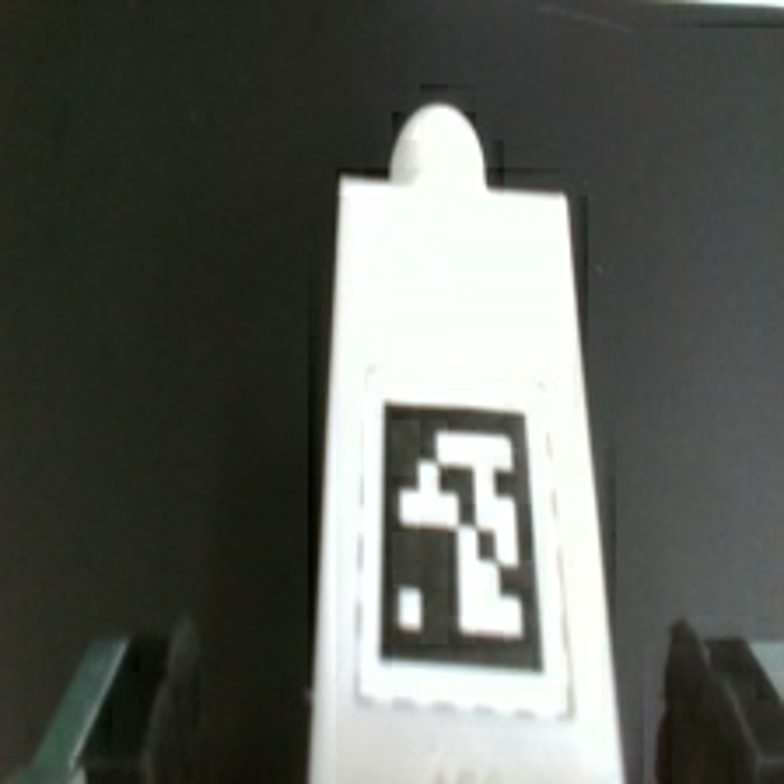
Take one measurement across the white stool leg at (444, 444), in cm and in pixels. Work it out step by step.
True size ~ 3.5 cm
Endpoints: (327, 444), (589, 444)
Apparent size = 589 - 327 = 262 px
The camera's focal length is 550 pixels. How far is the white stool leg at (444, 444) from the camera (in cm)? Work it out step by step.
Distance from the camera = focal length * true size / apparent size = 550 * 3.5 / 262 = 7.3 cm
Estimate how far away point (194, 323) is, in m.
0.117
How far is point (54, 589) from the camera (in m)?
0.100
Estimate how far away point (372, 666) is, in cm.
6.4
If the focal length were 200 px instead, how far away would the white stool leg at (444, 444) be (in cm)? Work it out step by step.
Distance from the camera = focal length * true size / apparent size = 200 * 3.5 / 262 = 2.7 cm
